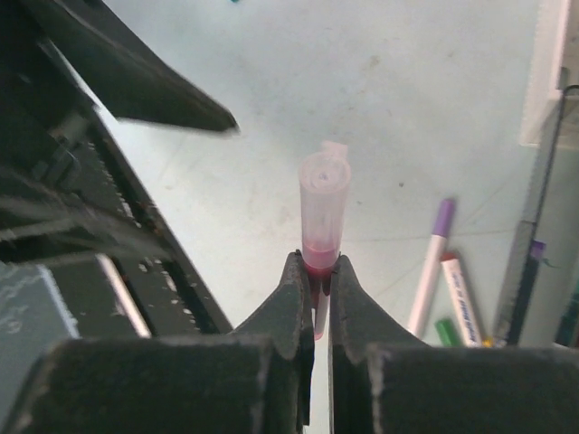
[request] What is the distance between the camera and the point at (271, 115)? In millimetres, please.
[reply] approx. 402 mm
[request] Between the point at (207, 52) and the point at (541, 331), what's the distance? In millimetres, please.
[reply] approx. 426 mm
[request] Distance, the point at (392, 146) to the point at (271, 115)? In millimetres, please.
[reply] approx. 129 mm
